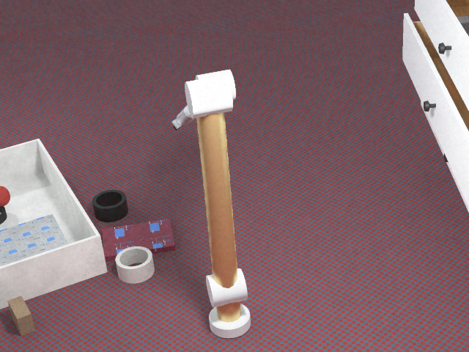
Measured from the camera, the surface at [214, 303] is 6.8 ft away.
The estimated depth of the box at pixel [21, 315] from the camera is 7.1 ft.
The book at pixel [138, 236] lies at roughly 8.1 ft from the camera.
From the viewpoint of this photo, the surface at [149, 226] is 8.2 ft away.
